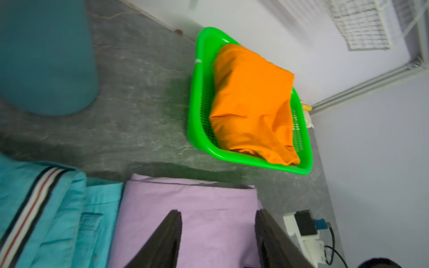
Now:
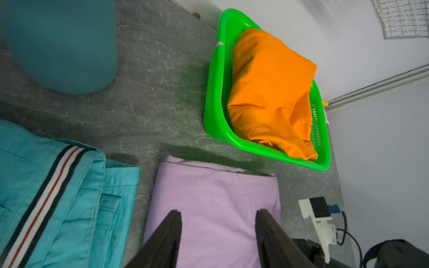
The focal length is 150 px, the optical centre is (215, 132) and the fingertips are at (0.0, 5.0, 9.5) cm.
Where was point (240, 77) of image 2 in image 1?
[221, 89]
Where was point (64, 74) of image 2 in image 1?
[41, 99]
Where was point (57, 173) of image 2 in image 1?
[34, 196]
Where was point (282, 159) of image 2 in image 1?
[263, 166]
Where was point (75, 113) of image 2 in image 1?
[55, 134]
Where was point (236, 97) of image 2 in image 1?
[218, 109]
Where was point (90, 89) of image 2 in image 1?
[70, 109]
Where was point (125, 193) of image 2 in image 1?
[106, 210]
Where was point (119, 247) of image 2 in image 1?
[101, 265]
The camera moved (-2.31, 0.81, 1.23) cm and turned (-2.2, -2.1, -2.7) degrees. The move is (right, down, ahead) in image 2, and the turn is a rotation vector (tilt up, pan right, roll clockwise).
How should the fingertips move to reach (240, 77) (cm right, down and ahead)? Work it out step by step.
Match in image 1: (221, 89)
Lens distortion: small, but non-square pixels can throw off triangulation
Depth by eye: about 30.4 cm
Right of the camera: about 5.2 cm
Down from the camera: about -10.4 cm
Offset = (right, down, depth) - fingertips = (5.2, -10.4, 30.4) - (0.0, 5.0, 9.5) = (5.2, -15.4, 20.9) cm
Between the fingers? no
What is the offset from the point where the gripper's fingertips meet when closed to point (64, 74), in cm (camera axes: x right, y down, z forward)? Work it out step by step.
Match in image 1: (41, 99)
Lens distortion: small, but non-square pixels can throw off triangulation
Depth by eye: about 16.1 cm
Right of the camera: about -16.2 cm
Down from the camera: about -5.8 cm
Offset = (right, down, depth) - fingertips = (-16.2, -5.8, 16.1) - (0.0, 5.0, 9.5) = (-16.2, -10.8, 6.6) cm
Between the fingers? no
